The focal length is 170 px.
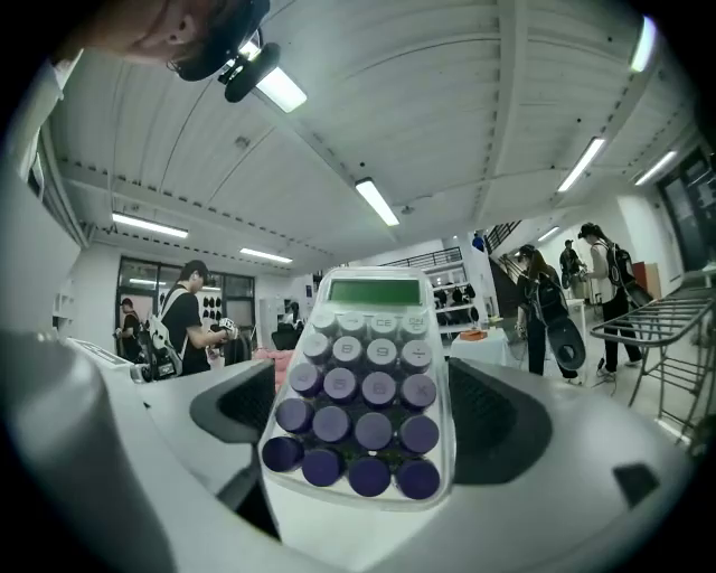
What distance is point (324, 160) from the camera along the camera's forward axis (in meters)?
1.468

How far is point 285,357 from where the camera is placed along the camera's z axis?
1773 millimetres

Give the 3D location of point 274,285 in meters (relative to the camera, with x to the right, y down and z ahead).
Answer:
(-2.901, 0.175, 5.315)

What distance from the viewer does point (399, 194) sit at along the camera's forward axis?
2539 mm

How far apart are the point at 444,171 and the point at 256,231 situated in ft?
11.038

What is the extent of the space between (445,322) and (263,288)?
5323 mm

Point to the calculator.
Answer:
(360,386)

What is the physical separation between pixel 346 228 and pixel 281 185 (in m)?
1.704

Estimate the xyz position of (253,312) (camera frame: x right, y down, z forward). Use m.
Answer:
(-3.279, 0.979, 4.601)

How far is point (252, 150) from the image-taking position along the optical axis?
53.81 inches

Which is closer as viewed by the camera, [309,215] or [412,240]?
[309,215]

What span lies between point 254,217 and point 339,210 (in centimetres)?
151.7

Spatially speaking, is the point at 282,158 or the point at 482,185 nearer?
the point at 282,158

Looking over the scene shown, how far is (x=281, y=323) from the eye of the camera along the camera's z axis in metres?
3.061

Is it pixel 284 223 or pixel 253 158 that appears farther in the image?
pixel 284 223

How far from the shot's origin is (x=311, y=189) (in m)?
2.203

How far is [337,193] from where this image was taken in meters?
2.359

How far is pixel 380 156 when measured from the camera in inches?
69.54
